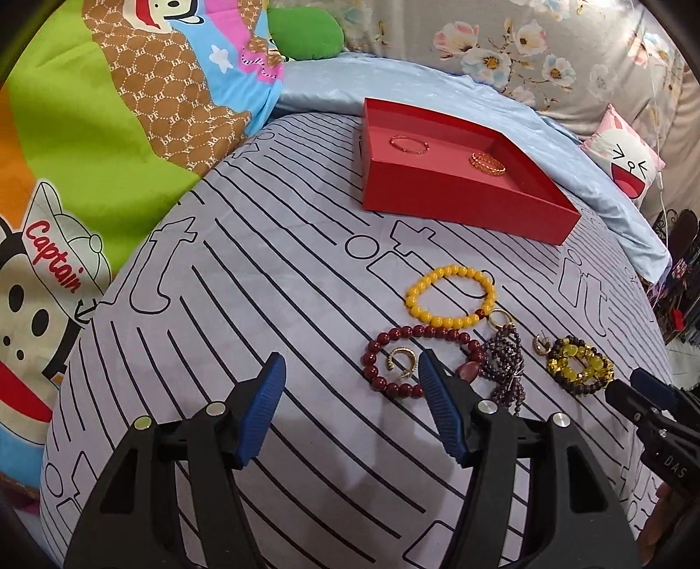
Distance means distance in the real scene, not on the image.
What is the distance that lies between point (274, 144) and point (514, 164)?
0.349 meters

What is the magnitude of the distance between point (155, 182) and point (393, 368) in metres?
0.291

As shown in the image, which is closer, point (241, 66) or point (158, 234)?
point (158, 234)

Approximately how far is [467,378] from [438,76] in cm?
107.5

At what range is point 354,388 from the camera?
13.8cm

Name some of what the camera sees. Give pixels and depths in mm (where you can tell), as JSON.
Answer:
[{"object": "red tray", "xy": [460, 210], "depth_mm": 222}, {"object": "yellow-and-black bead bracelet", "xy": [578, 366]}, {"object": "thin gold bangle", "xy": [409, 143]}, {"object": "small gold hoop earring", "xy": [400, 363]}, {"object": "gold chain bangle", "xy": [487, 163]}, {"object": "purple bead strand", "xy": [505, 363]}]

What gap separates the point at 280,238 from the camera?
0.644 ft

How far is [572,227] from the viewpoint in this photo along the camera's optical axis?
22.0 cm

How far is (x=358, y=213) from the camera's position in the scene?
22.7 cm

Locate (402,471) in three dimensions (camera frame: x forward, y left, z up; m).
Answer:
(0.111, -0.026, -0.094)

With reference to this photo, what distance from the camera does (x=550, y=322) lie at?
0.589ft

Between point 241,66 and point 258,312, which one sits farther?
point 241,66

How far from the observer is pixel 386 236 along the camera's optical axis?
0.695ft

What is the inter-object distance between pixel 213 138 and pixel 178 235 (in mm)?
174

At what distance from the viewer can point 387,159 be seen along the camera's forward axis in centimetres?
30.0

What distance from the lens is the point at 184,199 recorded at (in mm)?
213

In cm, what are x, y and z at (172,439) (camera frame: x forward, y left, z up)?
(6.1, 5.6, -4.9)

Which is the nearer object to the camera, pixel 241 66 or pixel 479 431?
pixel 479 431
